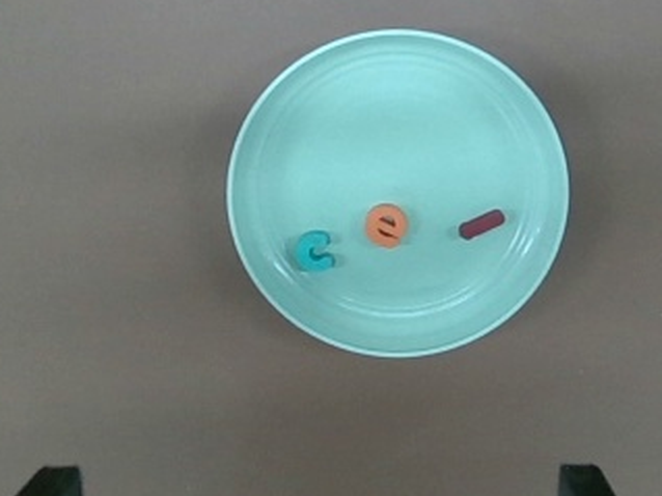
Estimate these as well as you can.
### width check, the green plate vs 10 centimetres: is it wider
(Y/N)
Y

